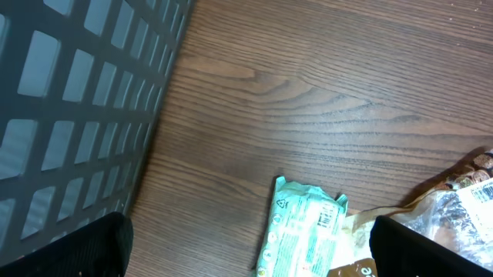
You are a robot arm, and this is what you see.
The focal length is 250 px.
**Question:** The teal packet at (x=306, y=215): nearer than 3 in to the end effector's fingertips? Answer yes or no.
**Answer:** no

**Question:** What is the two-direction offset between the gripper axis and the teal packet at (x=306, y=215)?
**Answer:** 2.4 in to the right; 4.4 in down

